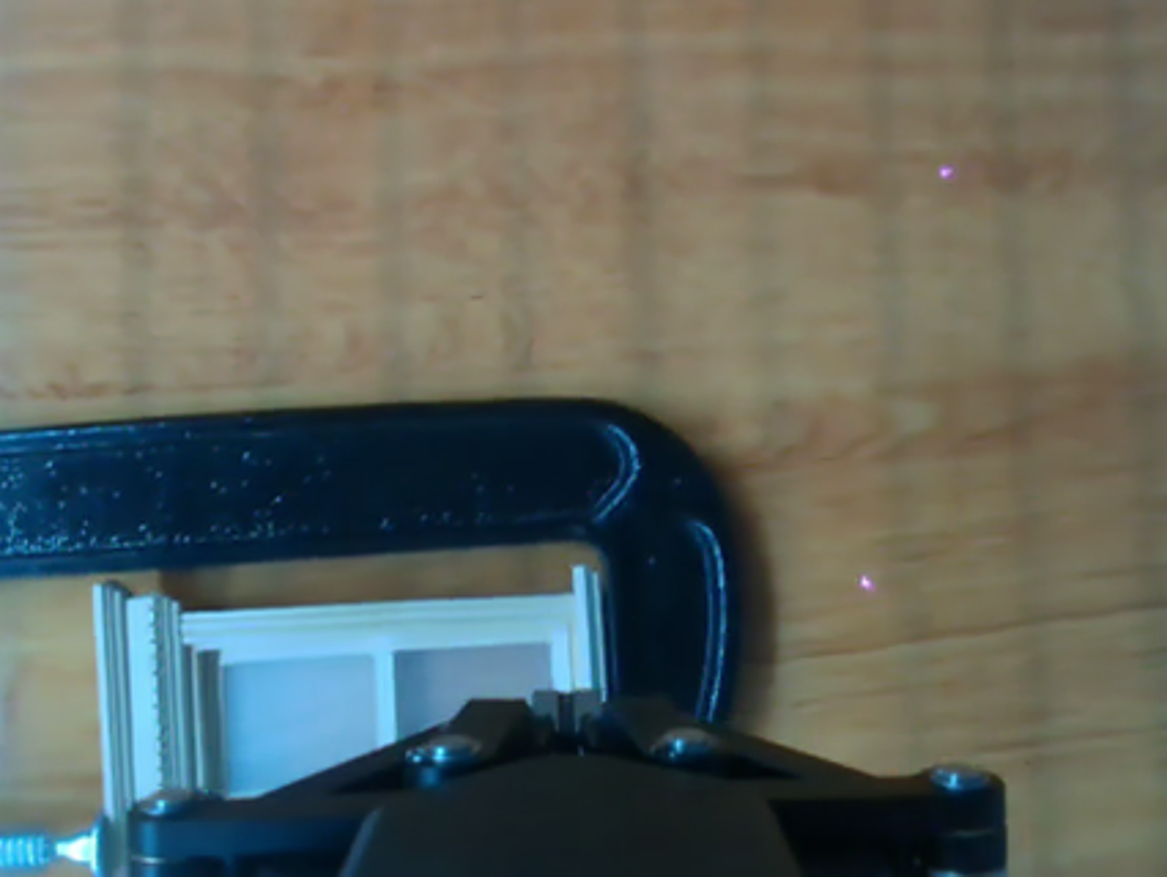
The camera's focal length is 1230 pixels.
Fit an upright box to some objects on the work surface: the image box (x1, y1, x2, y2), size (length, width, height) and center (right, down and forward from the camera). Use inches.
white miniature window frame: [93, 565, 608, 825]; [5.8, 2.5, 0.9]; [-2.7, 2.9, 15.0] in

